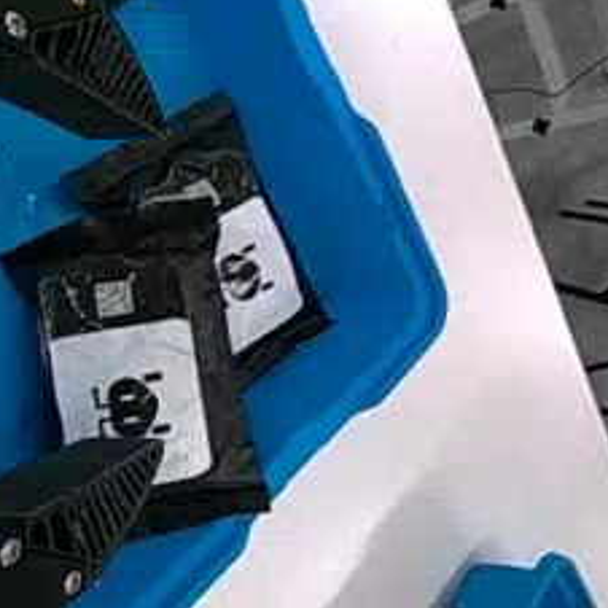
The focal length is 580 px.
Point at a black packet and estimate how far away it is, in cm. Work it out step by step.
Position in the image: (117, 273)
Edge pixels: (103, 217), (173, 529)
Size in pixels = sqrt((173 - 103)^2 + (529 - 217)^2) = 320 px
Real size: about 13.5 cm
Depth = focal length * real size / size in pixels = 580 * 13.5 / 320 = 24.5 cm
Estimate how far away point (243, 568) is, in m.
0.336
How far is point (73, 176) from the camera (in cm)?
26.3
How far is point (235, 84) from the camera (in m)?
0.300
